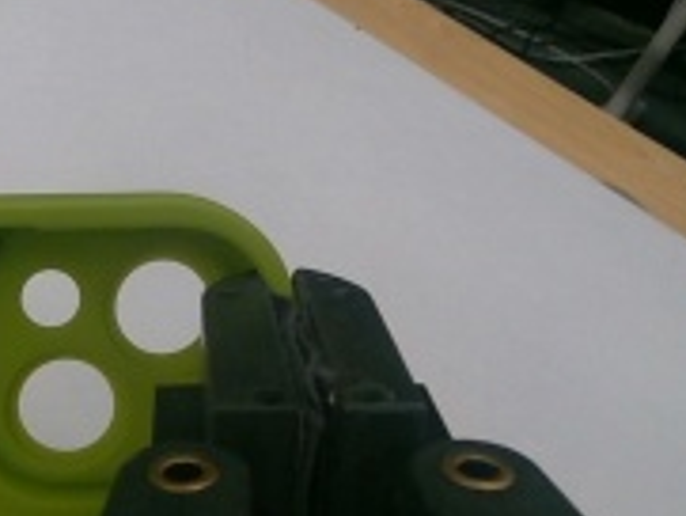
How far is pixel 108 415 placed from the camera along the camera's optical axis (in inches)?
9.35

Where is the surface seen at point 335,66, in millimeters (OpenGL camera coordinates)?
(-5, 92, -405)

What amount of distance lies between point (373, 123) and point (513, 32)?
1.699 metres

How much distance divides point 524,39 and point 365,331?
6.533ft

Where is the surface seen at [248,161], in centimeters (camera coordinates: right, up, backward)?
(-4.0, 3.9, -33.8)

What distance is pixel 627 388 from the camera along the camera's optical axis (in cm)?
31.7

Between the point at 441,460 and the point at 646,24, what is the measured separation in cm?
216.1

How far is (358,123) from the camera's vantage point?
379 mm

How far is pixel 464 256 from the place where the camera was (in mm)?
340

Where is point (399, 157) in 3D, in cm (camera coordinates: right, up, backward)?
(2.3, 4.4, -37.2)

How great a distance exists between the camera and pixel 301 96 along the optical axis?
14.98 inches

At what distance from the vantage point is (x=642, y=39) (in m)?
2.077

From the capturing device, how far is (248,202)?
32.2 centimetres

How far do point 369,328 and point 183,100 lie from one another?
0.281m

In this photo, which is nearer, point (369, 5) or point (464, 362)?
point (464, 362)

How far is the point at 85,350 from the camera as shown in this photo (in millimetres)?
107

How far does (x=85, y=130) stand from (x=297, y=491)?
0.892 feet

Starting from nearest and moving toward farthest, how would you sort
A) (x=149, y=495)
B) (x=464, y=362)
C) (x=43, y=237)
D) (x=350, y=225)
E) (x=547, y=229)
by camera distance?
1. (x=149, y=495)
2. (x=43, y=237)
3. (x=464, y=362)
4. (x=350, y=225)
5. (x=547, y=229)

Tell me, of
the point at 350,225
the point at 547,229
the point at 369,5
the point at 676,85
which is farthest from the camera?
the point at 676,85

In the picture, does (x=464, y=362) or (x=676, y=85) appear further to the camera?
(x=676, y=85)

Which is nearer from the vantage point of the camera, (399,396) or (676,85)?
(399,396)

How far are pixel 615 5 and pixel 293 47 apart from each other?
1.825 metres

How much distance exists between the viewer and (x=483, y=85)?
47.2 centimetres
